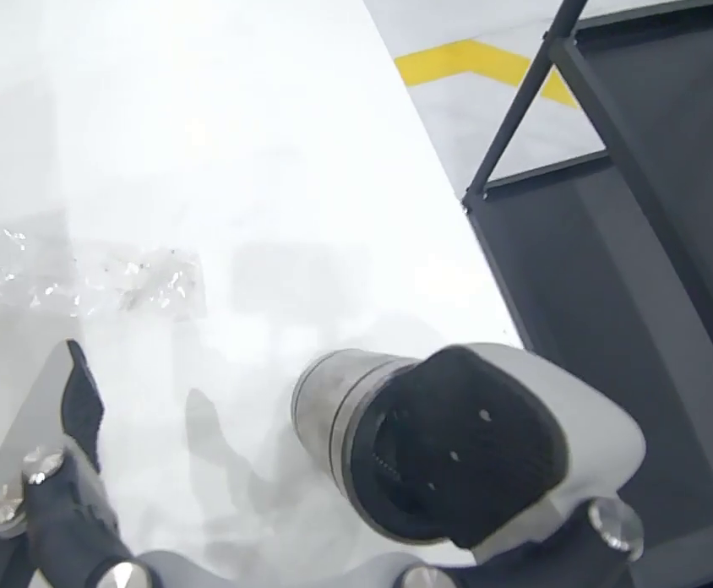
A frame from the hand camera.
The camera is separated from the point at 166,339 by 0.18 meters.
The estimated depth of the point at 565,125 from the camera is 0.94 meters.
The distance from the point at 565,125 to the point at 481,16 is 0.36 meters.
